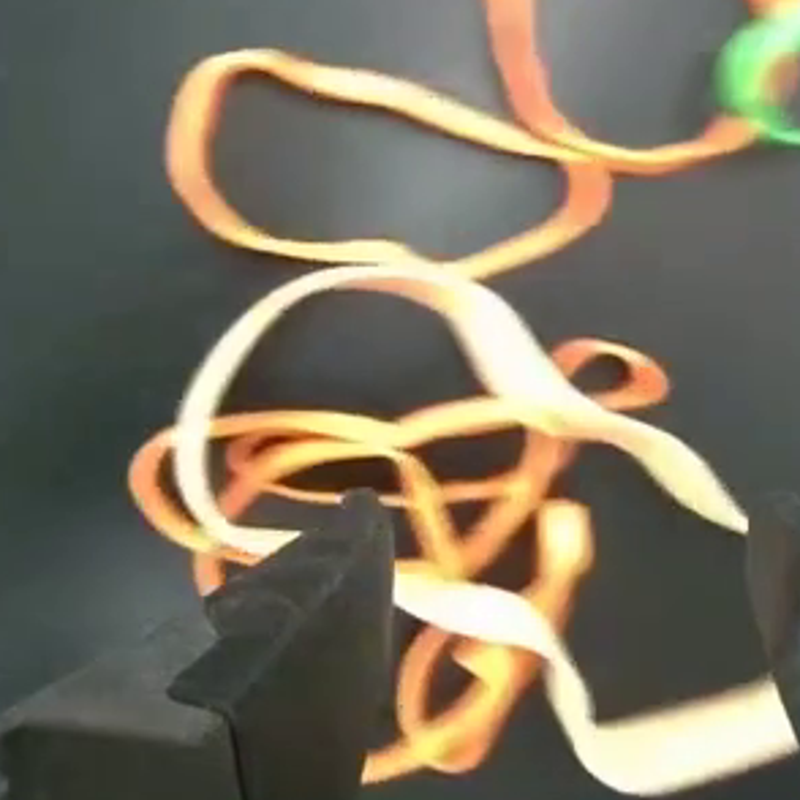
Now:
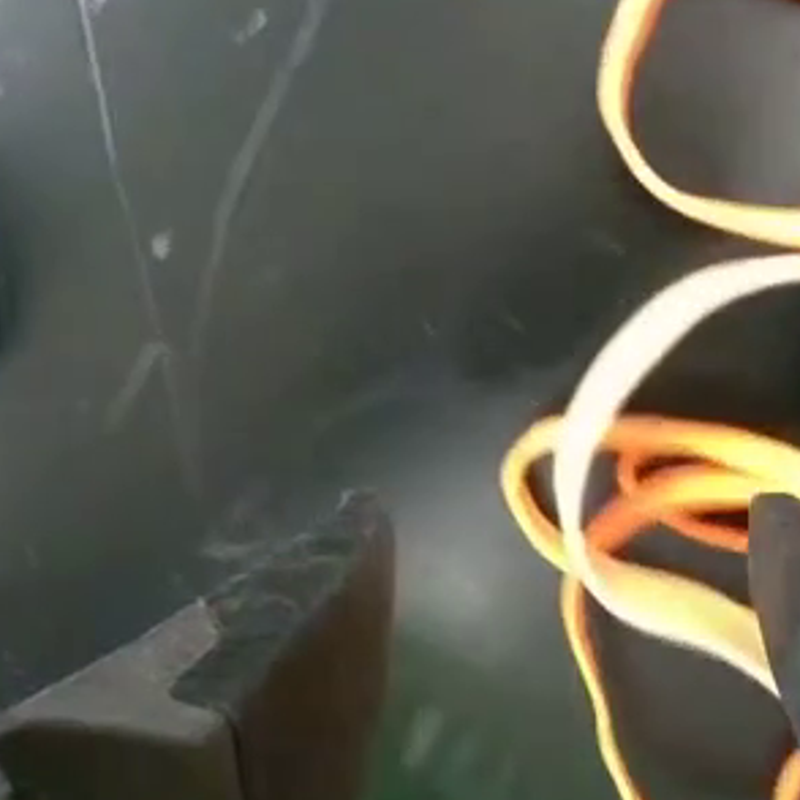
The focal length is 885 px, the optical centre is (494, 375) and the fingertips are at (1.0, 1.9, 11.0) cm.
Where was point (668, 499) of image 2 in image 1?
[271, 470]
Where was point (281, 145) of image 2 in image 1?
out of view
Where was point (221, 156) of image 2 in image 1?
out of view
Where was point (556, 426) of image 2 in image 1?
[172, 426]
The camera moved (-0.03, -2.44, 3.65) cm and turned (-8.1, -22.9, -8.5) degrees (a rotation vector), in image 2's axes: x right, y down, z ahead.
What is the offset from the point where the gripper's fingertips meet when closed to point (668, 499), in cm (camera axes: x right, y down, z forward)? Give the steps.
Match in image 1: (271, 470)
Lens distortion: small
Without the rotation = (271, 470) rotated by (8.1, 22.9, 8.5) degrees = (628, 336)
Parallax in y = 336 - 499 = -163 px
Pixels from centre = 336 - 375 = -39 px
Depth = (focal length × move down - pixels from centre × move ahead) / parallax = (885 × (-2.44) - (-39) × 3.65) / (-163) = (-2159.4 - (-142.35)) / (-163) = -2017.05 / (-163) = 12.4 cm
Right of the camera = (x - centre x) × depth / focal length = (668 - 494) × 12.4 / 885 = 2.4 cm
Down from the camera = (y - centre y) × depth / focal length = (499 - 375) × 12.4 / 885 = 1.7 cm
From the fingertips = (right, down, depth) - fingertips = (2.4, 1.7, 12.4) - (1.0, 1.9, 11.0) = (1.4, -0.2, 1.4) cm
Between the fingers? maybe
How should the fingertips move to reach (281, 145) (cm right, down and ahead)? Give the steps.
Match in image 1: out of view, so can't triangulate
Estimated depth ≈ 12.7 cm
Right of the camera = (x - centre x) × depth / focal length = (281 - 494) × 12.7 / 885 = -3.1 cm
Down from the camera = (y - centre y) × depth / focal length = (145 - 375) × 12.7 / 885 = -3.3 cm
From the fingertips = (right, down, depth) - fingertips = (-3.1, -3.3, 12.7) - (1.0, 1.9, 11.0) = (-4.1, -5.2, 1.7) cm
Between the fingers? no
